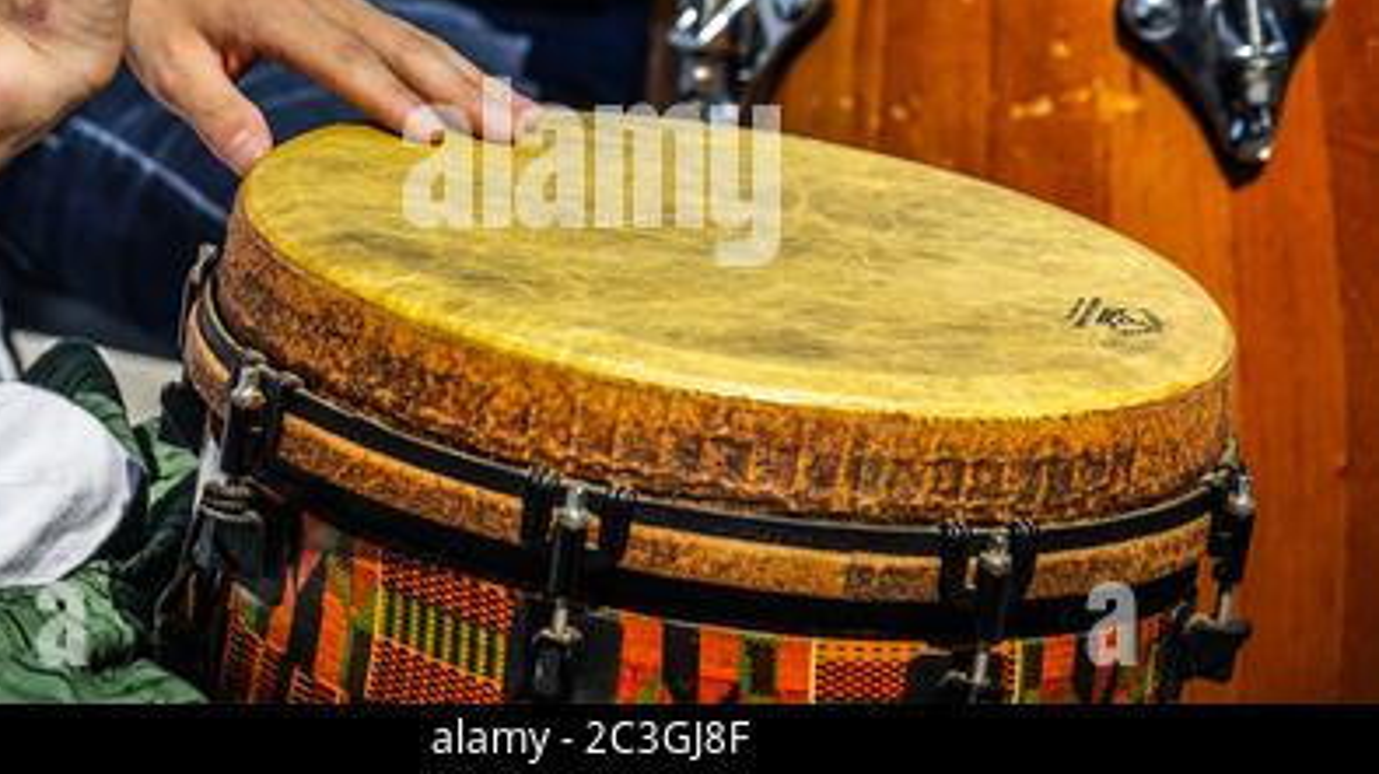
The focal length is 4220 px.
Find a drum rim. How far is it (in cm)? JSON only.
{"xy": [645, 509], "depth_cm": 132.9}
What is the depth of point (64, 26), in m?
1.351
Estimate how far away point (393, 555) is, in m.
1.360
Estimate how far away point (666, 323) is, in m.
1.354
